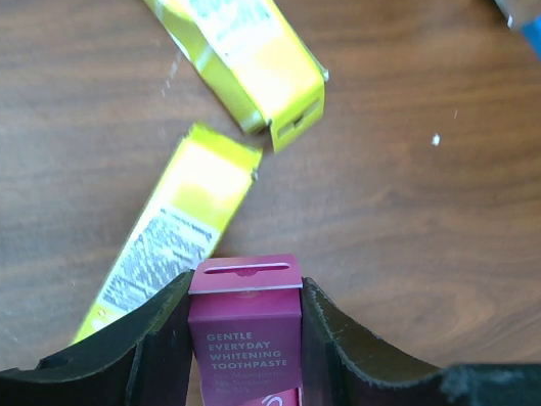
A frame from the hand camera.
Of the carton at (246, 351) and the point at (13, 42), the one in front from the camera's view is the carton at (246, 351).
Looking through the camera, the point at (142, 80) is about 8.1 inches away.
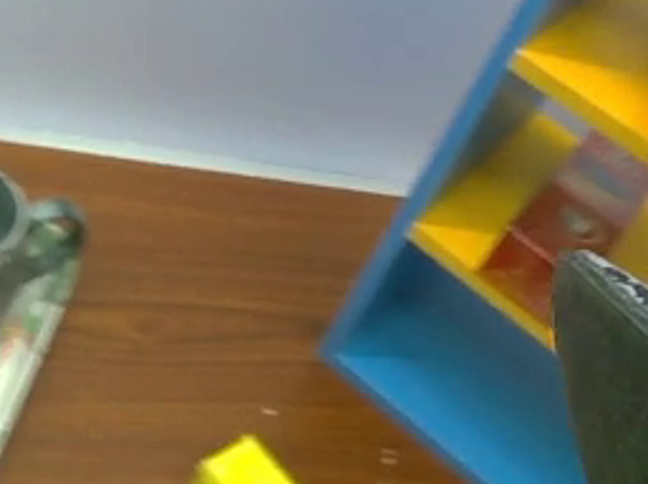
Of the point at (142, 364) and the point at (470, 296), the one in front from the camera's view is the point at (142, 364).
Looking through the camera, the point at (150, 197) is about 28.7 inches away.
